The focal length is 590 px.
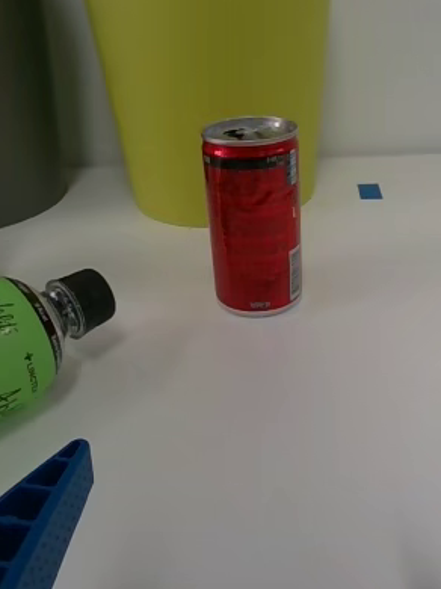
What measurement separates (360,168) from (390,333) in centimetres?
28.6

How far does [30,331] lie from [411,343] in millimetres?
190

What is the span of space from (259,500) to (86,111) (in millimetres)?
472

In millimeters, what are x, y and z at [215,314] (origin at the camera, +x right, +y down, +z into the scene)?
(-3, 12, 352)

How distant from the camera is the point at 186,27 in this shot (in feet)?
1.26

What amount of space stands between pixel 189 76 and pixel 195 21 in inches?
1.40

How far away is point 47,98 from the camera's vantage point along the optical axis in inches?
19.93

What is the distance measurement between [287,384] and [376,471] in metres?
0.07

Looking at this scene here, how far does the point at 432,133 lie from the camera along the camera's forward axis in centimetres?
58.2

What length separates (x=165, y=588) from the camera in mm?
203

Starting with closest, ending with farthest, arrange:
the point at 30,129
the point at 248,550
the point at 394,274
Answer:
the point at 248,550, the point at 394,274, the point at 30,129

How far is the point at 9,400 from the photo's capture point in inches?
10.34

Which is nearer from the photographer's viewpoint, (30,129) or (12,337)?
(12,337)

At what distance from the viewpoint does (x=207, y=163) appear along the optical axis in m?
0.31

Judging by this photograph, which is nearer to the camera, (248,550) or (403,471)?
(248,550)

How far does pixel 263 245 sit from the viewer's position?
0.32 meters

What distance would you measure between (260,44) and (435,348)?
0.767 feet

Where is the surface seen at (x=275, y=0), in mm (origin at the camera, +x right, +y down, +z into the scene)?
(36, -194, 382)

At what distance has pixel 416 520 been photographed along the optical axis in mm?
215

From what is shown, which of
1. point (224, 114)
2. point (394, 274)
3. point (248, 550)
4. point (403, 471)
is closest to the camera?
point (248, 550)

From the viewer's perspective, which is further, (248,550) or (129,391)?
(129,391)

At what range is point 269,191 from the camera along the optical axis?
0.995 feet

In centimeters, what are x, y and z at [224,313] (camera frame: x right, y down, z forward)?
(0.3, 1.1, 35.3)
